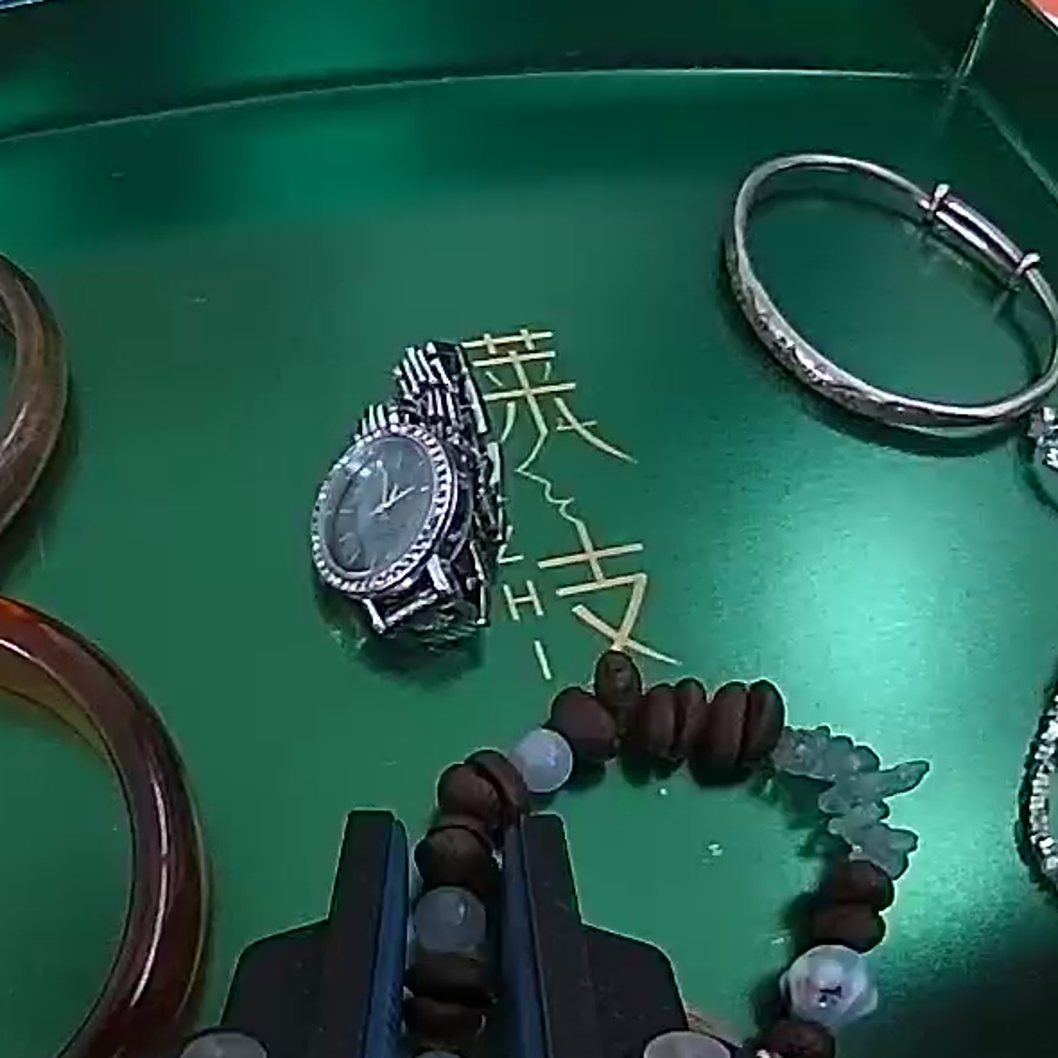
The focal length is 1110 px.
[request] To push the green tray at pixel (271, 178) off the nearer of the photo's left and right edges, which side of it do I poke, left or right? Format: JSON
[reply] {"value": "right"}
[request] To move the green tray at pixel (271, 178) toward the middle of the image, do I slide it left or right? Format: JSON
[reply] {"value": "right"}
